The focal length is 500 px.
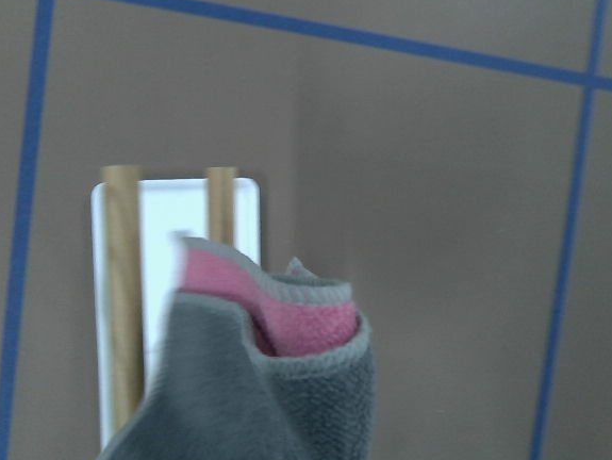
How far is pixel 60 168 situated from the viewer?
332mm

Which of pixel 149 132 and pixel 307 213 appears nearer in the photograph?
pixel 149 132

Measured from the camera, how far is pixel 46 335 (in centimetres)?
33.4

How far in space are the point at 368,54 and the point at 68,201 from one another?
24.1 cm

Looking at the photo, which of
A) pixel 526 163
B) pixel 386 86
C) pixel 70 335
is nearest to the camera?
pixel 70 335

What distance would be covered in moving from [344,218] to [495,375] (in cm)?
18.6

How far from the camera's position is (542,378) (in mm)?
424

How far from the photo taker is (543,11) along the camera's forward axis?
0.408 metres

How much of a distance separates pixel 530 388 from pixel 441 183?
193mm

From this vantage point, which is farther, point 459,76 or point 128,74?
point 459,76

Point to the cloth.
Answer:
(262, 400)

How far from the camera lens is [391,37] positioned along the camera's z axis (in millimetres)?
379

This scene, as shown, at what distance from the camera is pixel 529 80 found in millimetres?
407

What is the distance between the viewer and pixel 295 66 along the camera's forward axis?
364 mm

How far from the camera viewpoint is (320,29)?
367 millimetres

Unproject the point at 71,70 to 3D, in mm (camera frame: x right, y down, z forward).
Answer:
(-157, -107, 331)

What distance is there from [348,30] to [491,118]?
136 millimetres

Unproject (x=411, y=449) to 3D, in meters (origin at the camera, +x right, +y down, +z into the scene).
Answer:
(0.085, 0.178, 0.400)
